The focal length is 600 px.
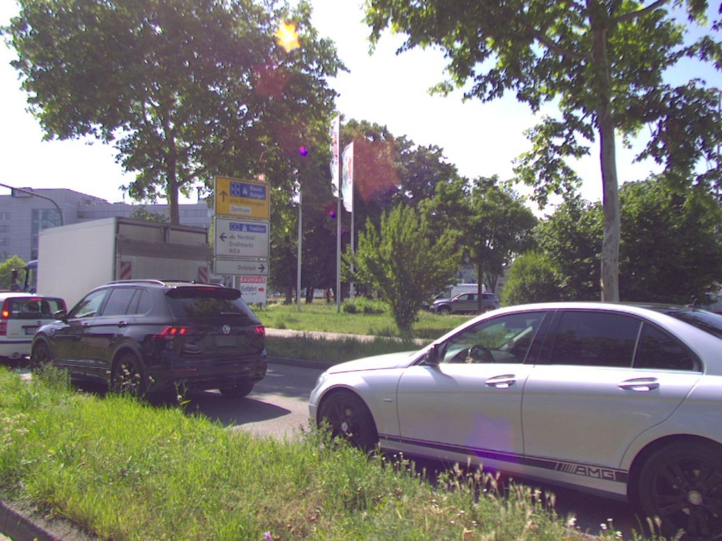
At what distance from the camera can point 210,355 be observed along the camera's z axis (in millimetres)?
7516

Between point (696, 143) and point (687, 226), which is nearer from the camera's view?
point (696, 143)

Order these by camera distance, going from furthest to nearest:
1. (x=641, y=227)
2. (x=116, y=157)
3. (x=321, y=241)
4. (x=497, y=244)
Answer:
(x=321, y=241)
(x=497, y=244)
(x=116, y=157)
(x=641, y=227)

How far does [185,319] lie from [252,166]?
50.1ft

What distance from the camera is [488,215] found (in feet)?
95.4

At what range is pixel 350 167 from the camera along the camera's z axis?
4231cm

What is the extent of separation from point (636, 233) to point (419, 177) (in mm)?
63327

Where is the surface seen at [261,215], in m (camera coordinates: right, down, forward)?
(-3.15, -1.69, 18.93)

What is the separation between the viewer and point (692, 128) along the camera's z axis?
42.3 ft

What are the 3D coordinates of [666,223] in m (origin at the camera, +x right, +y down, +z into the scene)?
(9.12, -1.38, 18.00)

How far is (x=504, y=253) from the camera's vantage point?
2917 cm

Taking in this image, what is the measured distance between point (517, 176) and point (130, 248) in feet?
31.4

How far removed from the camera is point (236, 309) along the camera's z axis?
26.0ft

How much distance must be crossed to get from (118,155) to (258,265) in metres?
6.80

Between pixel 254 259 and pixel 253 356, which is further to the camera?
pixel 254 259

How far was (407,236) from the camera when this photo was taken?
22686mm

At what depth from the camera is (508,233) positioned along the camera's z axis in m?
29.2

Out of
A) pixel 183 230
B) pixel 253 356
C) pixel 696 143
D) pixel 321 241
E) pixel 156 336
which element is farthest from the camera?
pixel 321 241

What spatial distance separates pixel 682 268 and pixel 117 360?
15.4 metres

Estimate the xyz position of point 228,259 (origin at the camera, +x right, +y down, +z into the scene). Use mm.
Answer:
(-4025, -321, 18133)

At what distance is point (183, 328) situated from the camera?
23.8 ft

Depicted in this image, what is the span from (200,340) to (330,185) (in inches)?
503
